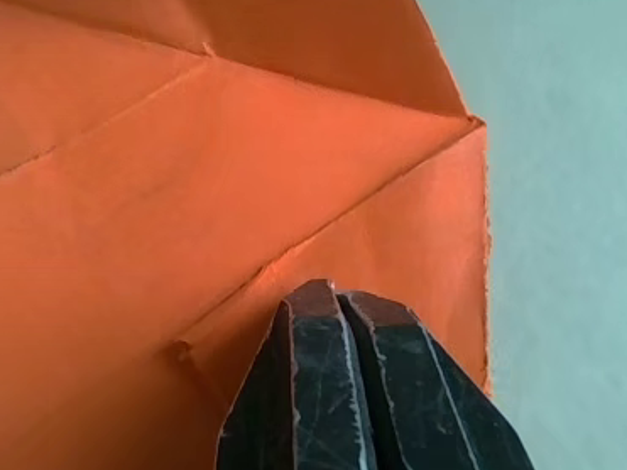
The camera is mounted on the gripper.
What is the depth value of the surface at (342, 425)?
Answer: ~6.4 cm.
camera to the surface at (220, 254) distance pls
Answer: ~10.9 cm.
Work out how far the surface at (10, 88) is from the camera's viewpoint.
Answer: ~12.2 cm.
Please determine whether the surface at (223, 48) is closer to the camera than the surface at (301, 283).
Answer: No.
